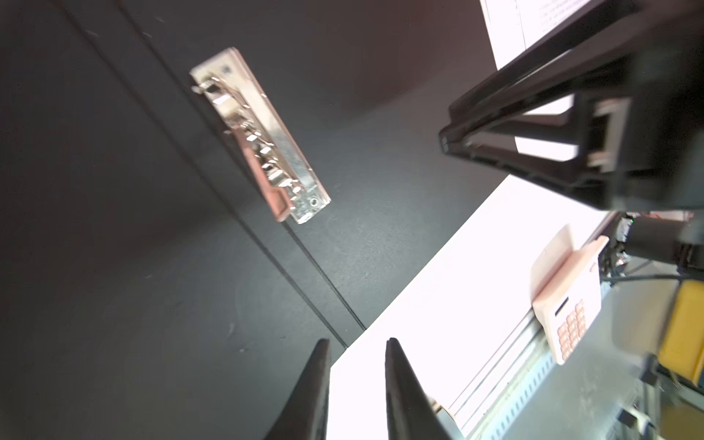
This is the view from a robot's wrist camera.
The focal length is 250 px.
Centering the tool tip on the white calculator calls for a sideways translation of 28.1 centimetres to the right.
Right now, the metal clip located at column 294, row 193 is 10.3 centimetres from the gripper tips.
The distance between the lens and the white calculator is 31.9 centimetres.
